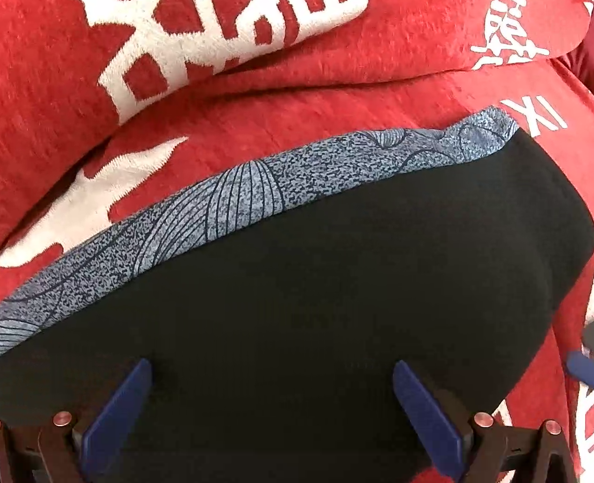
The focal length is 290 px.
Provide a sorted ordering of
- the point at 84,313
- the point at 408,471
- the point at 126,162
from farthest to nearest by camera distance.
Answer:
the point at 126,162
the point at 84,313
the point at 408,471

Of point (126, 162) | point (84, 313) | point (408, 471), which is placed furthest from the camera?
point (126, 162)

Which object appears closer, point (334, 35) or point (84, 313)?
point (84, 313)

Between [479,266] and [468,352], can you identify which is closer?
[468,352]

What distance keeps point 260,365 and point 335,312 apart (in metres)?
0.04

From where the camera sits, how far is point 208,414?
0.10 meters

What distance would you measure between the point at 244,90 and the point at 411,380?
0.590 ft

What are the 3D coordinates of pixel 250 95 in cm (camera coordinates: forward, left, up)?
(16.9, 2.8, 9.6)

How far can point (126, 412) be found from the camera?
7.5 centimetres

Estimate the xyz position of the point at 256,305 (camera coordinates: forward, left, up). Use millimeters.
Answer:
(126, 18, -29)

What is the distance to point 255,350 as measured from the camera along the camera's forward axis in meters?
0.12

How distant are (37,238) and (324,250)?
0.18 metres

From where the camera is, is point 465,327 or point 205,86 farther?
point 205,86

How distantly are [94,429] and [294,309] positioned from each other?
0.10m

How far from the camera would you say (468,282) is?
140 millimetres

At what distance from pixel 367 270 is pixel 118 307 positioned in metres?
0.12

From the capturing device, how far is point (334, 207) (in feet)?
0.48

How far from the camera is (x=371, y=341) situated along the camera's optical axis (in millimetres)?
122

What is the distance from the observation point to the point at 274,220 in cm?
14.3

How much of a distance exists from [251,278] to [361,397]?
0.07 metres

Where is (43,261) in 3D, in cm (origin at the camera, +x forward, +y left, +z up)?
(12.1, 14.9, -0.7)

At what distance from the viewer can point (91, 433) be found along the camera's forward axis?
0.166ft

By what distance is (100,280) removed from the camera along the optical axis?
12.1 centimetres
